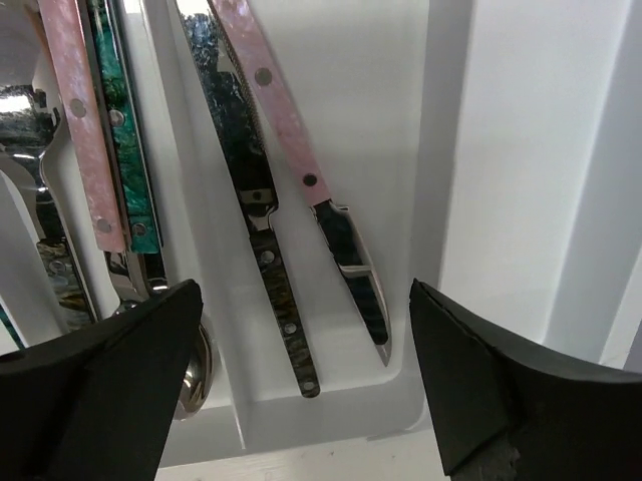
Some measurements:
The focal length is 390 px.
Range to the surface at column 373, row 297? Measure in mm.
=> 216
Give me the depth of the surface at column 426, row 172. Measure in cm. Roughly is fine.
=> 19
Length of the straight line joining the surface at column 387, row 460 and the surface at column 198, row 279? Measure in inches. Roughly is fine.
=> 9
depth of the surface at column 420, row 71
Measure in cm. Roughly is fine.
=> 17
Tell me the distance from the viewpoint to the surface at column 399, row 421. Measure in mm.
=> 232
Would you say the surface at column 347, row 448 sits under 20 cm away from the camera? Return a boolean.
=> False
